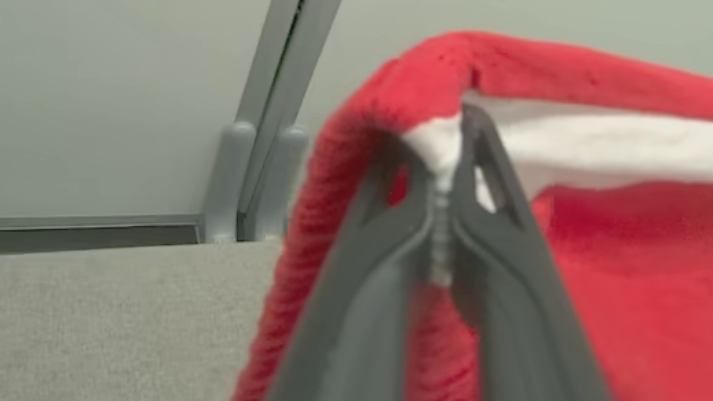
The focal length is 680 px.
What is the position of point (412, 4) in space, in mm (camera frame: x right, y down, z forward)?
(66, -229, 757)

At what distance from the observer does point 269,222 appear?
3.055ft

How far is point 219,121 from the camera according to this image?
31.96 inches

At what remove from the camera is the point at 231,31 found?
2.376ft

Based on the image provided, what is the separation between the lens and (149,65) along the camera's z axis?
0.726m

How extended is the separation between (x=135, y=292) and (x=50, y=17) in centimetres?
33.8

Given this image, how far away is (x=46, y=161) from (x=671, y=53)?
82.0 centimetres

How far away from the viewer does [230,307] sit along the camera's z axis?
1.579ft

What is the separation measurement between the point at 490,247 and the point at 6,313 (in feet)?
1.369

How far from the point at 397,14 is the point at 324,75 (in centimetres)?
11.4

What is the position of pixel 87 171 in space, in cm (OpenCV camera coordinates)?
(-30.7, -3.7, 80.8)

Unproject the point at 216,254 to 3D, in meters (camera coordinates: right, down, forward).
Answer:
(-0.100, 0.037, 0.519)

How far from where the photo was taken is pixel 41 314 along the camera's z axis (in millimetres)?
435

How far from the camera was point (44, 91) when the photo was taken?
71.5cm

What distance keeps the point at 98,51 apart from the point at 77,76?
38 millimetres

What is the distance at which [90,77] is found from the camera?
71.7cm

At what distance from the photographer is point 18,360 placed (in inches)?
16.04
